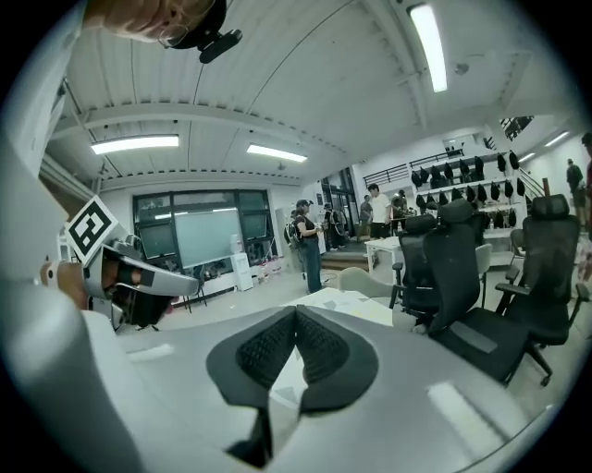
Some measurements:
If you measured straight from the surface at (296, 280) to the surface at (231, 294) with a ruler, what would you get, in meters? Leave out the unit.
1.50
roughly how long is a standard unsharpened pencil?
It's about 19 cm long, or roughly 7.5 inches.
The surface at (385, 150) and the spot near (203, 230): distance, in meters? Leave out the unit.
4.73
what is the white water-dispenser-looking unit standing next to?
It's standing by the big dark-framed window at the back of the room.
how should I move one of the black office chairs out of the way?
Push it gently by the backrest
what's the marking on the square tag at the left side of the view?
It's a black and white blocky fiducial-style pattern with a white border.
